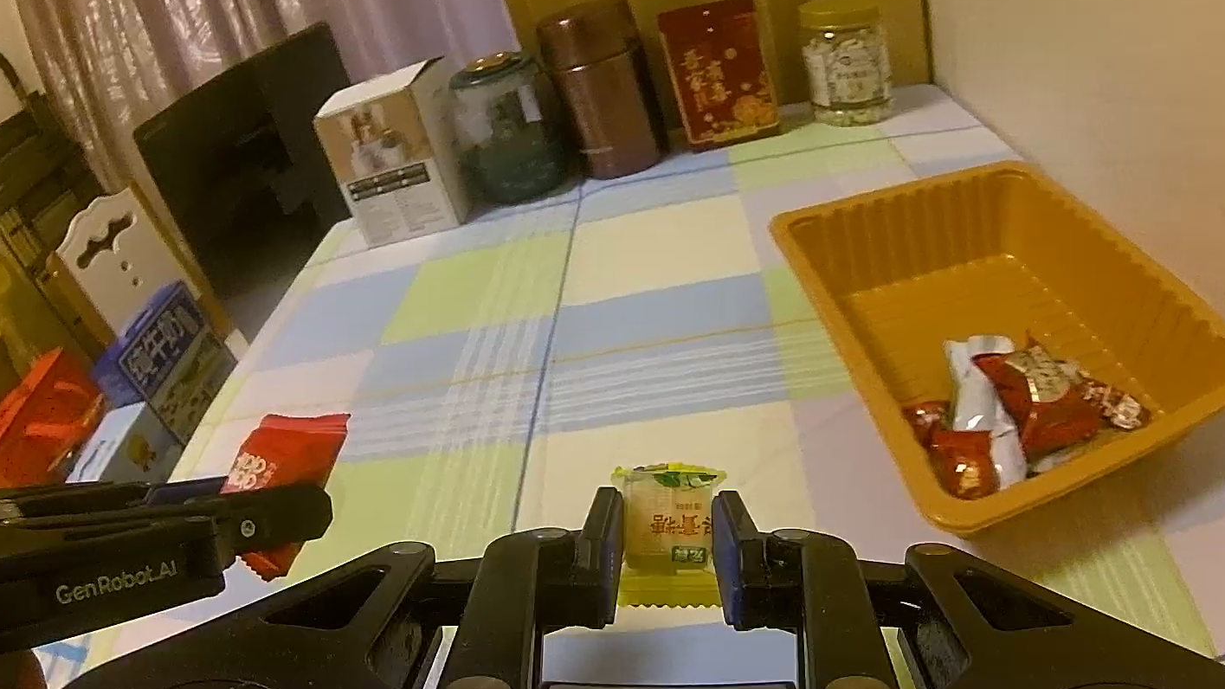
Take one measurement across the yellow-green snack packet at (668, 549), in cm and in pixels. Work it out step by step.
Real size ≈ 3.2 cm
Edge pixels: (668, 463), (668, 608)
Size in the image = 608 - 463 = 145 px
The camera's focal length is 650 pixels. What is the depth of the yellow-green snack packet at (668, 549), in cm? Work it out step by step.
Depth = focal length × real size / size in the image = 650 × 3.2 / 145 = 14.3 cm
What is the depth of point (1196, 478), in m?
0.26
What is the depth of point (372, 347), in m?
0.57
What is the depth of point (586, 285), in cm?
55.8
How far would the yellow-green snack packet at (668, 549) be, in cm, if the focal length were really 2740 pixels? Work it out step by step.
Depth = focal length × real size / size in the image = 2740 × 3.2 / 145 = 60.5 cm
